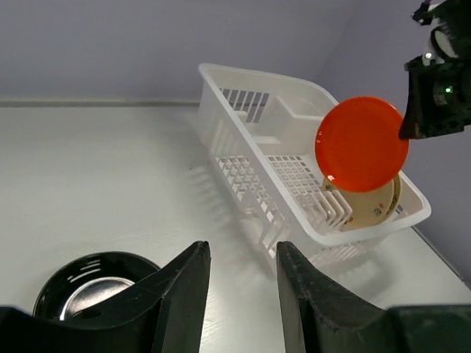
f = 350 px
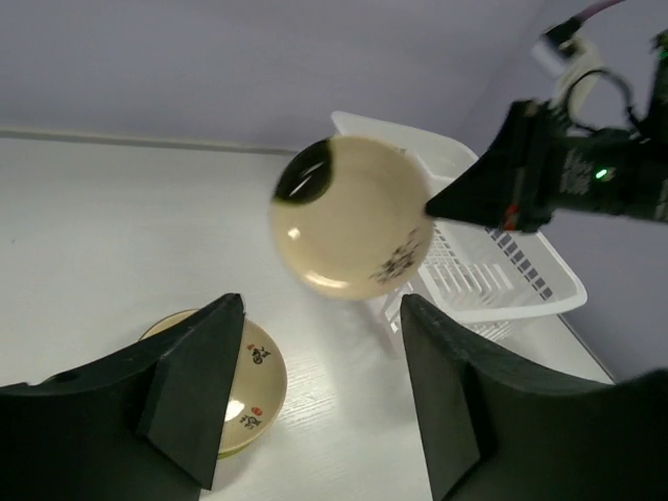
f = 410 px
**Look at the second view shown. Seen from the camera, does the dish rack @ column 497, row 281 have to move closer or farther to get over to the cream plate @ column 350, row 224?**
Closer.

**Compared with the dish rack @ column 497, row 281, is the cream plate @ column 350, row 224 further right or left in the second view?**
Left.

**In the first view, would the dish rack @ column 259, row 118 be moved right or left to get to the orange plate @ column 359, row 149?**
Right.

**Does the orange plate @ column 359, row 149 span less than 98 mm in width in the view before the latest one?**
Nope.

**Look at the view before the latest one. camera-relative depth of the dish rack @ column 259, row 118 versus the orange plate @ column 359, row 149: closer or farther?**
Farther.

